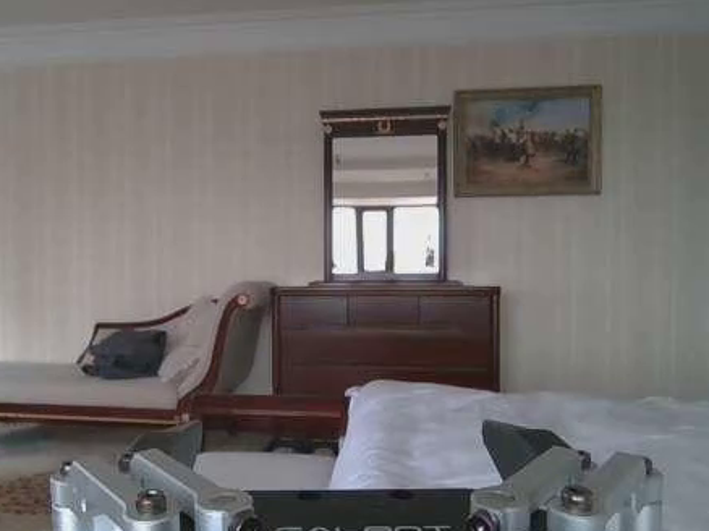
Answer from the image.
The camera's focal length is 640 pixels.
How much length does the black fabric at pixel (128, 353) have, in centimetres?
Around 39.9 centimetres

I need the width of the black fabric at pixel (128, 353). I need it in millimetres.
Around 259 millimetres

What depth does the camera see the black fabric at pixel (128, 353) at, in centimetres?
Around 333.3 centimetres

